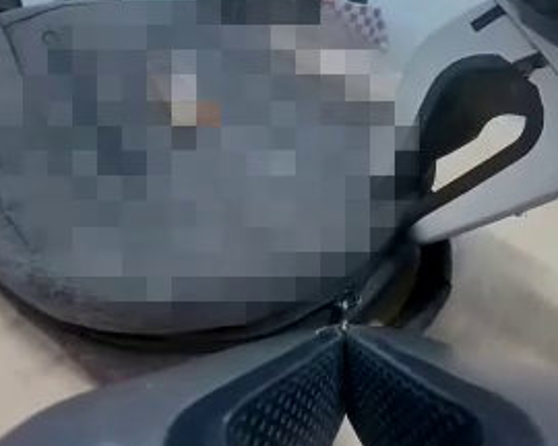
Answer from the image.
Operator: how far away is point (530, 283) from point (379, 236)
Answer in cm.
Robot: 15.9 centimeters or so.
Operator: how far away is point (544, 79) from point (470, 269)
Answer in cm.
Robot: 15.2 centimeters or so.
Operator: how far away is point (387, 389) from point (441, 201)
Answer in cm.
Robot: 8.2 centimeters or so.
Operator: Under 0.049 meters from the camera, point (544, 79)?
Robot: No.
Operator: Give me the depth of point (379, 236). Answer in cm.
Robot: About 13.6 centimeters.
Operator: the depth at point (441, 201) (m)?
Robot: 0.127 meters, roughly.
